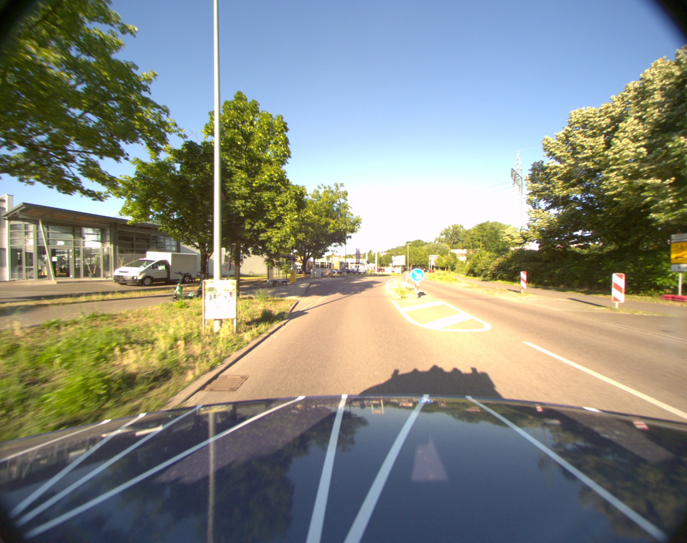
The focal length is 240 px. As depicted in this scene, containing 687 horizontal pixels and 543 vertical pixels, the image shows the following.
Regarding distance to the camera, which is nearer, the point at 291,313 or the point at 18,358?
the point at 18,358

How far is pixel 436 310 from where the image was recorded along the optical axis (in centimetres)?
889

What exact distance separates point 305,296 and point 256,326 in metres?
7.95

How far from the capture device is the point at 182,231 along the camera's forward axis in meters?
15.8

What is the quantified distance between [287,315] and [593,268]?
759 inches

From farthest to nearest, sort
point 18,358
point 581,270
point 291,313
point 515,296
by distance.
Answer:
point 581,270 → point 515,296 → point 291,313 → point 18,358

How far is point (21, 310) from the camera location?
7.32m

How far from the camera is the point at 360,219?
117 ft

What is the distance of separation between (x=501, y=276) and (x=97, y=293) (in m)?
32.3

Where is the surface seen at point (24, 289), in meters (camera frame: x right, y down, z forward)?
(-17.67, 0.84, 13.30)

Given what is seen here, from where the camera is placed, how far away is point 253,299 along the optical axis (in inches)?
474

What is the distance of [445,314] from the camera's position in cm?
827

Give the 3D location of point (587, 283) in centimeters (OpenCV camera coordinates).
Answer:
(1545, 57, 1535)

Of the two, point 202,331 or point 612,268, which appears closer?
point 202,331

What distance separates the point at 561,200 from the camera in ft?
56.3

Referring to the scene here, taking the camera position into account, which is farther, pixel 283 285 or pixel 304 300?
pixel 283 285

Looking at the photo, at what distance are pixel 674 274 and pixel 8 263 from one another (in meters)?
38.8

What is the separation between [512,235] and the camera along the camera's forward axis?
59.4ft

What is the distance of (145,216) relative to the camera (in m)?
15.4

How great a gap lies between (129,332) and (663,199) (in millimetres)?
16247

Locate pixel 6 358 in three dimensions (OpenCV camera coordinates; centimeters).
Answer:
(-545, 135, 388)

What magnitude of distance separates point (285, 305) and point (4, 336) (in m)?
7.02

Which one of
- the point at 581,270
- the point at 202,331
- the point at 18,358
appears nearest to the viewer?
the point at 18,358
